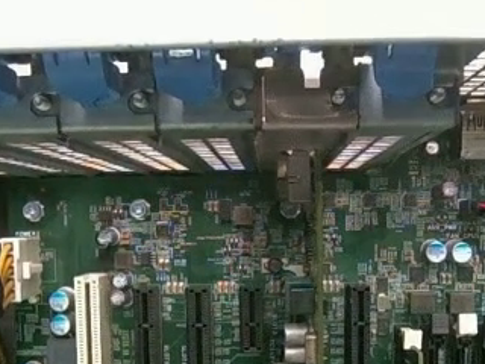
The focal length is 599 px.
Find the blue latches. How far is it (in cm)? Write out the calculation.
Position in the image: (80, 82)
Endpoints: (47, 79), (106, 79)
Size in pixels = 106 - 47 = 59 px
Physical size: about 1.1 cm
Depth = focal length * physical size / size in pixels = 599 * 1.1 / 59 = 11.2 cm
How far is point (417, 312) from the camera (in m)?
0.23
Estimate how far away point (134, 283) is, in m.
0.23
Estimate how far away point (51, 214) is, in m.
0.23
